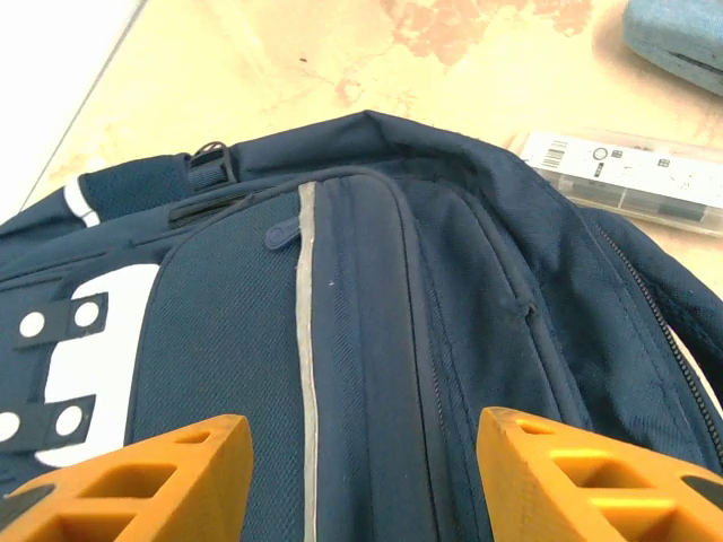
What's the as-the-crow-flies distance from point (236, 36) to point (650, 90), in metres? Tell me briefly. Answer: Somewhere around 0.362 m.
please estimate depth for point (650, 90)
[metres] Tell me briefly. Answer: That's 0.265 m.
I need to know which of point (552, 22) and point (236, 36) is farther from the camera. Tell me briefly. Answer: I'd go with point (236, 36).
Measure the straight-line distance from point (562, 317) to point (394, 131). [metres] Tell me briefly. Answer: Around 0.118 m.
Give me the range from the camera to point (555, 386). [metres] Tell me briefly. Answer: Somewhere near 0.136 m.
